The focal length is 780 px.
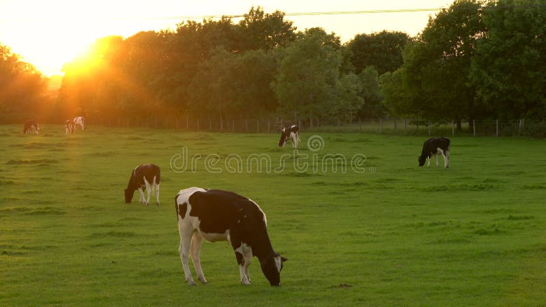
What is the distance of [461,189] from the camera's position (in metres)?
31.5

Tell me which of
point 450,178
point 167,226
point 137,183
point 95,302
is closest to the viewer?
point 95,302

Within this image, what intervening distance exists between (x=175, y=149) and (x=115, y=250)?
125 feet

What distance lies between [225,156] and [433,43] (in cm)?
2794

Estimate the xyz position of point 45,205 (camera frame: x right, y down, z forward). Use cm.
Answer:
(-833, 191, 2852)

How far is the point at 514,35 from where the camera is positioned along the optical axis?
2505 inches

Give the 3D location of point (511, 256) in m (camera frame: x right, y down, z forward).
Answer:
(5.34, 2.30, 17.44)

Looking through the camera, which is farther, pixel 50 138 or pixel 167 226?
pixel 50 138

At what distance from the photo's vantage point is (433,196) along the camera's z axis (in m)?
30.0

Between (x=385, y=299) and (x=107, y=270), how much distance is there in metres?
6.32

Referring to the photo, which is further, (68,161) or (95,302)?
(68,161)

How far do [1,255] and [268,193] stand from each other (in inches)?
568

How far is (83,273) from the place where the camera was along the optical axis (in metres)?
16.5

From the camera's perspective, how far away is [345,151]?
2083 inches

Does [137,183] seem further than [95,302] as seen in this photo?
Yes

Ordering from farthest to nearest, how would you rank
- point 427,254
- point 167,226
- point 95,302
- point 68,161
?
1. point 68,161
2. point 167,226
3. point 427,254
4. point 95,302

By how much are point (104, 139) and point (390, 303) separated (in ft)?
199

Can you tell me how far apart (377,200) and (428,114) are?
4265 centimetres

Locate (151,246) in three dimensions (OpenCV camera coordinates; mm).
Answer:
(-3107, 2376, 19875)

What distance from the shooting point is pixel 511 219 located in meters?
22.9

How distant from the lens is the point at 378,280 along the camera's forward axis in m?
15.2

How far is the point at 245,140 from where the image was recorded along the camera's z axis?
66.8 meters

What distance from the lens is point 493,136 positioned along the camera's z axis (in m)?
64.4
